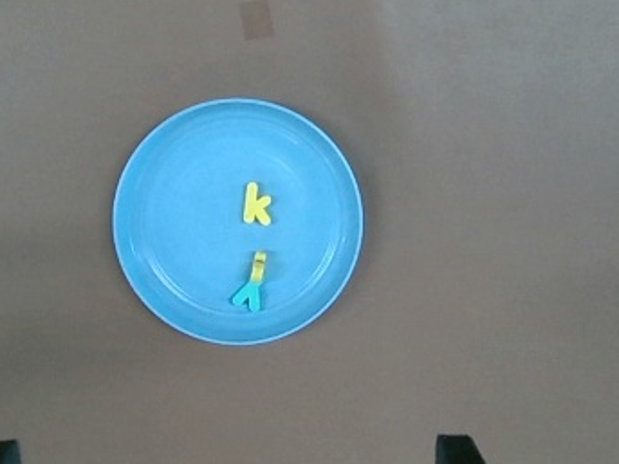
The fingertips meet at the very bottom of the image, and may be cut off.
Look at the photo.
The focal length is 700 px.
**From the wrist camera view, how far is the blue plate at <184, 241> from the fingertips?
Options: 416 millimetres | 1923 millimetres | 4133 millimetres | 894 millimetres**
416 millimetres

